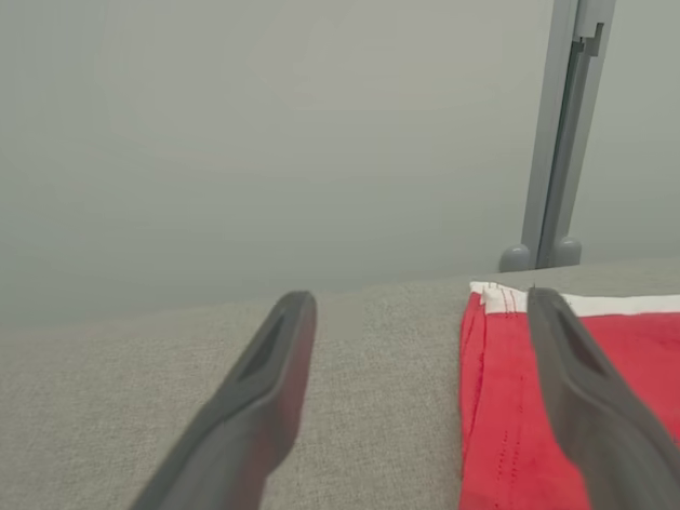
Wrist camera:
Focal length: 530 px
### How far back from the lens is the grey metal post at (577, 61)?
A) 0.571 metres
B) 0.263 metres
A) 0.571 metres

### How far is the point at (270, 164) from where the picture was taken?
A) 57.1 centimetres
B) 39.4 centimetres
A) 57.1 centimetres

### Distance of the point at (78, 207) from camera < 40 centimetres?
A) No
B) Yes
A) No

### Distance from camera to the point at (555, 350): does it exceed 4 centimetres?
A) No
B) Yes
B) Yes

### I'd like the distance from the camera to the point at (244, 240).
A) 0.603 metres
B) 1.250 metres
A) 0.603 metres

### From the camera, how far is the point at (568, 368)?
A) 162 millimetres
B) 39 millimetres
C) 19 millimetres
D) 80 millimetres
D) 80 millimetres

